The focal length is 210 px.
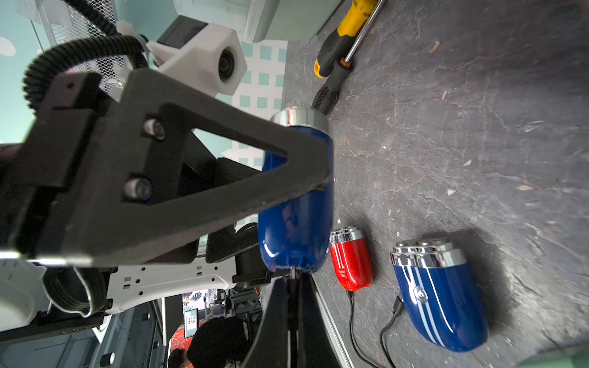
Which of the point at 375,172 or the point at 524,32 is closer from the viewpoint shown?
the point at 524,32

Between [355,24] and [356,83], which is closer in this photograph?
[355,24]

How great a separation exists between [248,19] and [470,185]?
0.318m

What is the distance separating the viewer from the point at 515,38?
126 mm

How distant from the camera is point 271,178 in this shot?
0.244 feet

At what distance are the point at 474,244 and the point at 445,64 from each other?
132mm

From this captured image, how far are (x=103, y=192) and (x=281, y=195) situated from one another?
5.4 cm

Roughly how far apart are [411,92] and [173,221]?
0.218 metres

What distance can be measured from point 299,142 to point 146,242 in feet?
0.195

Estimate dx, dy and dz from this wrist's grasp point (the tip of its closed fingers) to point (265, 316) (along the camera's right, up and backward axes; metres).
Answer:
(-0.009, 0.005, 0.023)

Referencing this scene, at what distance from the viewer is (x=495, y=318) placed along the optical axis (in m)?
0.142

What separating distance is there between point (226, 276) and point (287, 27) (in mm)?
404

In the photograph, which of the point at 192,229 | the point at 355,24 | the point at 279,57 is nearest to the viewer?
the point at 192,229

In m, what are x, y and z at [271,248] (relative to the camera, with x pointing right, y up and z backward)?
(-0.008, -0.027, -0.085)

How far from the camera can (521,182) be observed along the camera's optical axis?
127 millimetres

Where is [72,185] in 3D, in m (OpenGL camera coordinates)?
(-0.067, -0.002, -0.064)

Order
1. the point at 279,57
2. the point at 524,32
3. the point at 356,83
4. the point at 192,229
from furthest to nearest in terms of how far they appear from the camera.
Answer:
the point at 279,57
the point at 356,83
the point at 524,32
the point at 192,229

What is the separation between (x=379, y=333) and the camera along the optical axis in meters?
0.248

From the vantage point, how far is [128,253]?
0.202 feet

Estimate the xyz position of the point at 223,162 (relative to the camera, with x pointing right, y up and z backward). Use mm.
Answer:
(-42, 9, -131)

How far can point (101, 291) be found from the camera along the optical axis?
0.110 meters

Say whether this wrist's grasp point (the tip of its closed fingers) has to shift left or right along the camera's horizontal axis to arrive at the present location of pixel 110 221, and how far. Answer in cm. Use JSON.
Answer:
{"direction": "left", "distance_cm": 5.3}

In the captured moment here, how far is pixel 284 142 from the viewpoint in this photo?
0.079 meters

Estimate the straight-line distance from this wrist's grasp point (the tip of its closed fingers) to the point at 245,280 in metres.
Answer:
0.331

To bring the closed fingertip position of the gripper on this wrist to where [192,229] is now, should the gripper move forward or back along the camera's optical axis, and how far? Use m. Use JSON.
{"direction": "back", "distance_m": 0.028}

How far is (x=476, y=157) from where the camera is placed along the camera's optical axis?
0.487ft
